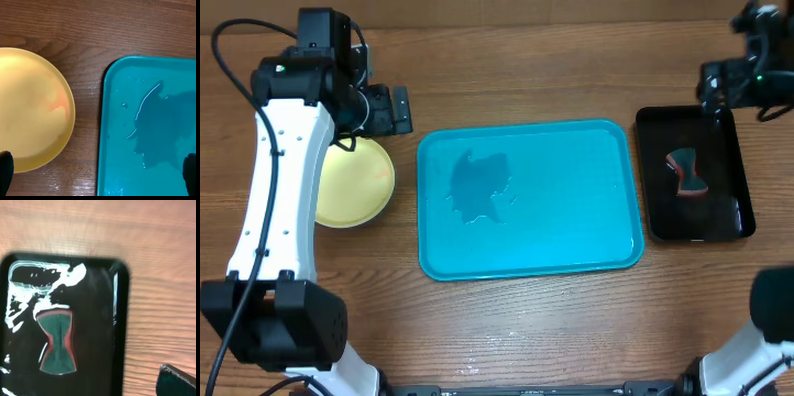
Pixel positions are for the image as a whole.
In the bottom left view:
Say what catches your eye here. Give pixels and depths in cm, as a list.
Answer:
- black tray (98, 342): 34.7 cm

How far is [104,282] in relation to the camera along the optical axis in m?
0.348

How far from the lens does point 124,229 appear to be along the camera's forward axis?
0.357m

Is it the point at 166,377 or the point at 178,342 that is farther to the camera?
the point at 178,342

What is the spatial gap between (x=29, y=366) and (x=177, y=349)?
0.747 feet

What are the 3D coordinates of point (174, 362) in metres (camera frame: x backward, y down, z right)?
(-0.371, 0.098, 0.113)

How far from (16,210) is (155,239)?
8.67 inches

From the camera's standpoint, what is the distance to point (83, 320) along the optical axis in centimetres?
34.2

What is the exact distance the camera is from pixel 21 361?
1.057 ft

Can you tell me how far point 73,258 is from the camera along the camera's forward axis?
33.9cm

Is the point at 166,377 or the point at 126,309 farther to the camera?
the point at 126,309

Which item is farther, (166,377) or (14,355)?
(14,355)

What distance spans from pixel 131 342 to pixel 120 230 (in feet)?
0.565

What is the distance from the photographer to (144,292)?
36.2cm

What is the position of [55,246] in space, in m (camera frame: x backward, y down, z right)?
(-0.338, -0.080, -0.066)

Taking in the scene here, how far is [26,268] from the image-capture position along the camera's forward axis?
32.6 cm

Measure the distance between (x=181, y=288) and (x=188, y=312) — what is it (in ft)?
0.124

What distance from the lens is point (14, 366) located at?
1.051 ft
